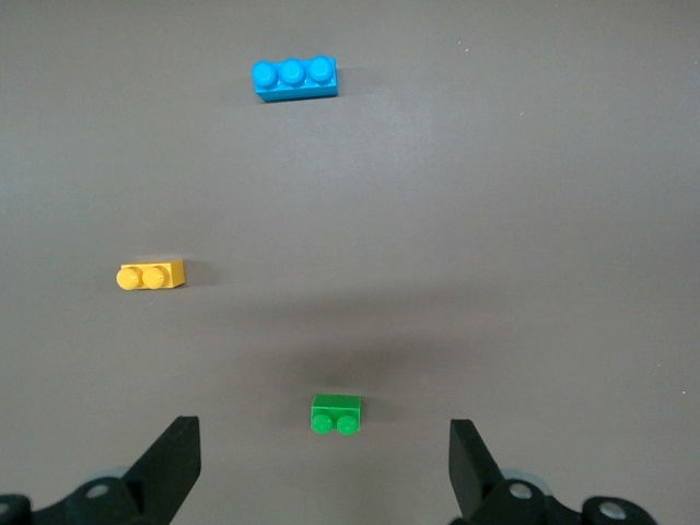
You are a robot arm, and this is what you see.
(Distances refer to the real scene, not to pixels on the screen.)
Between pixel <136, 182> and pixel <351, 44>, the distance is 32 cm.
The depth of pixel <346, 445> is 59 cm.
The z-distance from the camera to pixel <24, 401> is 59 cm.
